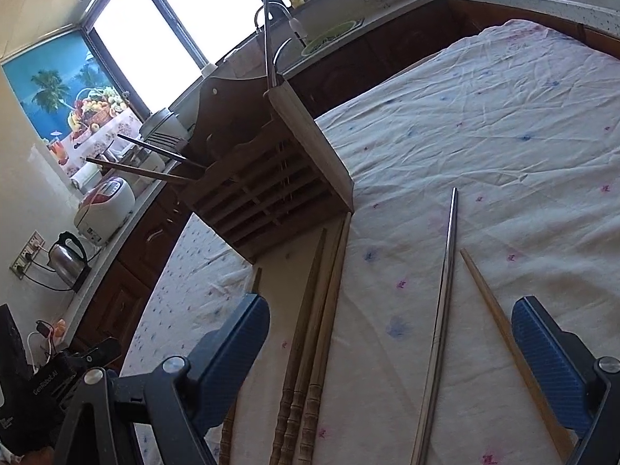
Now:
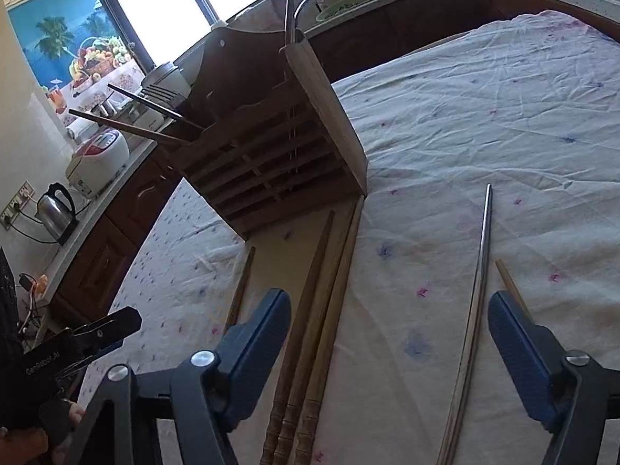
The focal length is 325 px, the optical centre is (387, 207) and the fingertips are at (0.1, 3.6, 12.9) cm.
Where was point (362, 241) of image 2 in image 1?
[350, 250]
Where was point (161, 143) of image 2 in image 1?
[169, 183]
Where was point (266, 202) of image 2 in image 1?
[267, 227]
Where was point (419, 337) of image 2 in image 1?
[399, 321]
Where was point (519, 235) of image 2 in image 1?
[481, 227]
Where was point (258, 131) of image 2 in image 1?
[254, 165]
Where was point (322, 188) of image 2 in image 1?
[314, 210]
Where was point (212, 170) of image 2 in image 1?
[218, 203]
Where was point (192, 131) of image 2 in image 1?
[196, 171]
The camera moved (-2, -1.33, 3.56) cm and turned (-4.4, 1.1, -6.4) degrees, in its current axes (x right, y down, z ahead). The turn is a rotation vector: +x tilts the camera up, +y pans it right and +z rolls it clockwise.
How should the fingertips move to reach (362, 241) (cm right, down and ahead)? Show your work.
In image 1: (350, 250)
Lens distortion: small
Corrected for the turn = (350, 250) rotated by (4.4, -1.1, 6.4) degrees = (341, 220)
Disparity in x = 341 - 362 = -21 px
Pixels from centre = 341 - 387 = -46 px
Depth = (focal length * move right - pixels from centre * move ahead) / disparity = (325 * (-2) - (-46) * 3.56) / (-21) = (-650 - (-163.76)) / (-21) = -486.24 / (-21) = 23.2 cm
Right of the camera = (x - centre x) * depth / focal length = (362 - 387) * 23.2 / 325 = -1.8 cm
Down from the camera = (y - centre y) * depth / focal length = (241 - 207) * 23.2 / 325 = 2.4 cm
From the fingertips = (right, down, depth) - fingertips = (-1.8, 2.4, 23.2) - (0.1, 3.6, 12.9) = (-1.9, -1.2, 10.3) cm
Would closing now pinch that exact spot? no
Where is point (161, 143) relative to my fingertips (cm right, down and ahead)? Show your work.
In image 1: (169, 183)
Lens distortion: too large to triangulate
Estimated depth ~ 22.5 cm
Right of the camera ~ -19.5 cm
Down from the camera ~ -5.6 cm
From the fingertips = (right, down, depth) - fingertips = (-19.5, -5.6, 22.5) - (0.1, 3.6, 12.9) = (-19.6, -9.2, 9.6) cm
Would closing now pinch that exact spot? no
